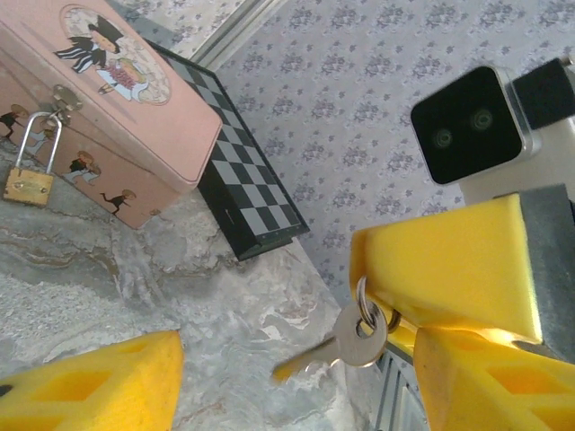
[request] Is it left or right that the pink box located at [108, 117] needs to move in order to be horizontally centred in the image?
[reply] Right
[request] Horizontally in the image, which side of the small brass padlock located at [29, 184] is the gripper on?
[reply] Right
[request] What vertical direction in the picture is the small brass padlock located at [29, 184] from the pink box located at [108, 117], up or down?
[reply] Down
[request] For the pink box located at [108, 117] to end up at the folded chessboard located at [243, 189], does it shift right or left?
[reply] Right
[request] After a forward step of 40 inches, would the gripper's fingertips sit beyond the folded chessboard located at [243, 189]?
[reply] Yes
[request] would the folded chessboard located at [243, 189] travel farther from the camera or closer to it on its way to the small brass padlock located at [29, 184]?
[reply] Closer
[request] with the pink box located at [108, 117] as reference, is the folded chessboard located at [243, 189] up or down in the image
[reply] Down
